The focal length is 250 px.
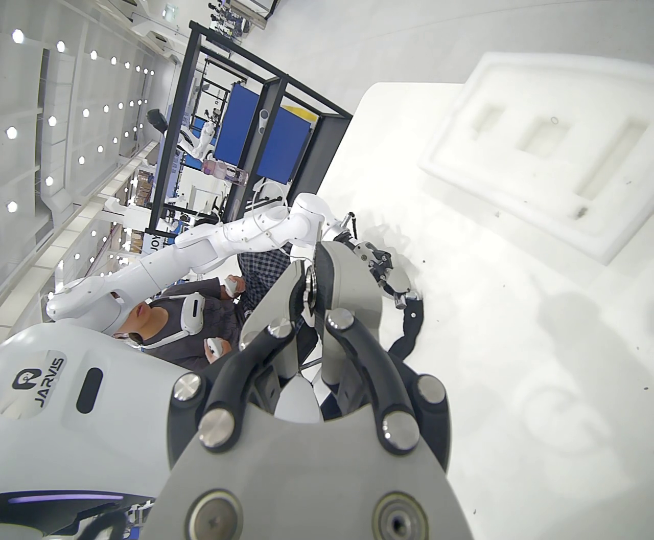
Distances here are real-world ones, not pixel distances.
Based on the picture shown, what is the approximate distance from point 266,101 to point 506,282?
1.175 meters

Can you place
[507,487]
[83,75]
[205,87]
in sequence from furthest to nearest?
[83,75] → [205,87] → [507,487]

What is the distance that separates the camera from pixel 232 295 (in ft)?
3.395

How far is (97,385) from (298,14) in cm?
454.2

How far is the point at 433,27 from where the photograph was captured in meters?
1.265

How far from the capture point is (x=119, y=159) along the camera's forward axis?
5.149 m

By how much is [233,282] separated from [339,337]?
102.0 centimetres

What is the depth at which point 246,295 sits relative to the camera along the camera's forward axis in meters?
1.061

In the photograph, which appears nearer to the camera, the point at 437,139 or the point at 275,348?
the point at 275,348

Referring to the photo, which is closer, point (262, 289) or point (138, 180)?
point (262, 289)

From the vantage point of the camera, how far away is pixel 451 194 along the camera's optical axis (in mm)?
425

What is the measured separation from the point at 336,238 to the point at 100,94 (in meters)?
6.487

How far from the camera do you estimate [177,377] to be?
0.445 metres

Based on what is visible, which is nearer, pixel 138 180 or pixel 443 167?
pixel 443 167

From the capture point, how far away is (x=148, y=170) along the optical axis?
503.4cm

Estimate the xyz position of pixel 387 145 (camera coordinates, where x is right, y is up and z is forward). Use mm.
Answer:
(161, 273, 576)

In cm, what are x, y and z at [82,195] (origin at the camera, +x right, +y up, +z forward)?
(-478.6, 131.7, 467.5)

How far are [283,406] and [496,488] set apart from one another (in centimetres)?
38.7

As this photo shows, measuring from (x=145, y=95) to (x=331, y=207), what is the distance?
6.648 m

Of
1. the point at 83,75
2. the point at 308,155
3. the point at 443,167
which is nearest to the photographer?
the point at 443,167

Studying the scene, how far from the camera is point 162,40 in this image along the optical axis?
4763 millimetres

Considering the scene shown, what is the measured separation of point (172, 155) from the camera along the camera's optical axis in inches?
34.76

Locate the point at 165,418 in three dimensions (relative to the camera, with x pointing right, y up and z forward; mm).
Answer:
(-248, -254, 378)
